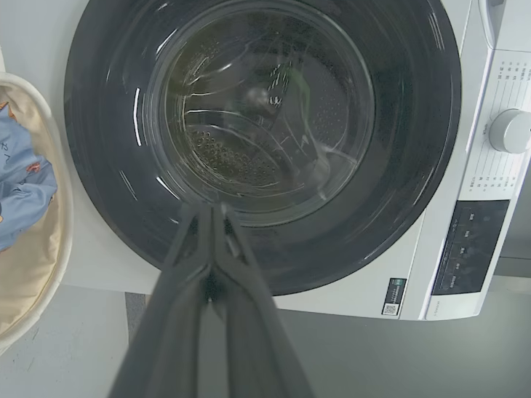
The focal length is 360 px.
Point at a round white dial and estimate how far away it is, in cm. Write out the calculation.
Pixel: (511, 132)
Endpoints: (508, 152), (519, 110)
Apparent span = sqrt((519 - 508)^2 + (152 - 110)^2) = 43 px
Real span: about 5.4 cm
Depth = focal length * real span / apparent span = 360 * 5.4 / 43 = 45.2 cm
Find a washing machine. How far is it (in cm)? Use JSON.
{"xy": [292, 67], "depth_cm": 49.1}
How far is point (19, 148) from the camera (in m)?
0.457
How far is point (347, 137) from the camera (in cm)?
48.8
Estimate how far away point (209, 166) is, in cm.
55.1
